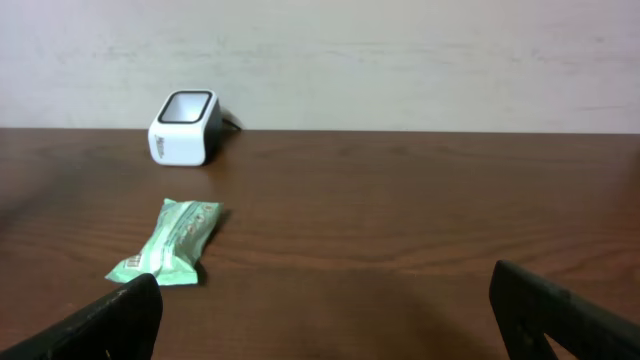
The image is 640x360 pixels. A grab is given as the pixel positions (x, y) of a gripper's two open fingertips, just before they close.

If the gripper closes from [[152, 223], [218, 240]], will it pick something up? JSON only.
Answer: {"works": true}

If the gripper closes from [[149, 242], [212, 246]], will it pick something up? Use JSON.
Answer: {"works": true}

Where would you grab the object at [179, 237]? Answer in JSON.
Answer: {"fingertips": [[141, 246], [218, 249]]}

